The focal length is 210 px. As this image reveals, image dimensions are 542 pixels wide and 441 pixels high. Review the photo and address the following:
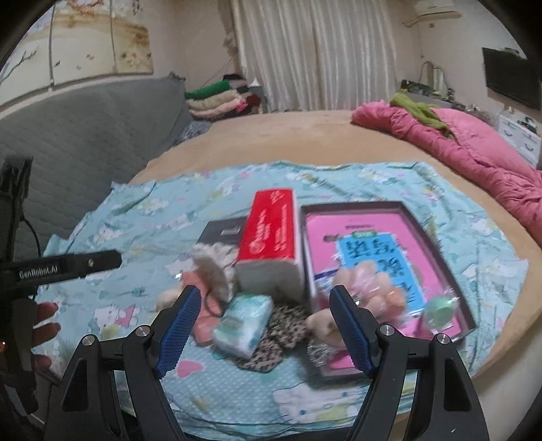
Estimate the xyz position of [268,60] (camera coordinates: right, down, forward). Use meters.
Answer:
(0.016, -2.196, 2.015)

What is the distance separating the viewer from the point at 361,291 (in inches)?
7.61

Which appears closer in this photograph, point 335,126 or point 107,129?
point 107,129

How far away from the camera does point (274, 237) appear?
25.8 cm

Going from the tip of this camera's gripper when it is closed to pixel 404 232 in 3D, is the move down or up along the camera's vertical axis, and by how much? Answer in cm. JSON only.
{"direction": "up", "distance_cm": 3.7}

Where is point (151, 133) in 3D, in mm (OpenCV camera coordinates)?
(-708, -602, 1033)

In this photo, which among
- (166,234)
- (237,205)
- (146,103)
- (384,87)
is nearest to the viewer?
(166,234)

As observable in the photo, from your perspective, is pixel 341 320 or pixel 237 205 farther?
pixel 237 205

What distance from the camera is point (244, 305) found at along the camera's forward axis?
23.9 centimetres

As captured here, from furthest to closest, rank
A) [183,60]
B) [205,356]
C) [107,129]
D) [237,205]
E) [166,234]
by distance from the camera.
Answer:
[183,60]
[107,129]
[237,205]
[166,234]
[205,356]

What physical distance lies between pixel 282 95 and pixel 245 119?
128.9cm

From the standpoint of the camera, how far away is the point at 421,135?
66.0 centimetres

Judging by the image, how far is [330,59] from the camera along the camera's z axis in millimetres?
1973

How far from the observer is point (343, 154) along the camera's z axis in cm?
68.3

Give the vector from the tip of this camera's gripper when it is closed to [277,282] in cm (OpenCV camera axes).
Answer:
(1.2, 2.5, 12.0)

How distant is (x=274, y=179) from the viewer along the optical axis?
58.4 centimetres

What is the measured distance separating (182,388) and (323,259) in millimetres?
277

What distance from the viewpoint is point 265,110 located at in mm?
2369

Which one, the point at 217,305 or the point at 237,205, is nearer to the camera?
the point at 217,305

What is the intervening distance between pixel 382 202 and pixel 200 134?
1.303 metres

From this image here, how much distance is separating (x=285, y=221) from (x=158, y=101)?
1468 mm

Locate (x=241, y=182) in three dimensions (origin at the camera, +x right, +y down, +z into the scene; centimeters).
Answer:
(-7.6, -14.6, 59.7)

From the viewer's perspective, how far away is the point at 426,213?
0.354 m

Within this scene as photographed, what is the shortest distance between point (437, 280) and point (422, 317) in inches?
3.34

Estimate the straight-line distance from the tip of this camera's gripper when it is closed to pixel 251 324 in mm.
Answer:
115

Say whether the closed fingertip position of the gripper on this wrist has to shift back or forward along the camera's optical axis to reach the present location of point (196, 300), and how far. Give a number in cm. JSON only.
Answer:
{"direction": "back", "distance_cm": 2.1}

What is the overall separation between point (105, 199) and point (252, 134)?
2.603 feet
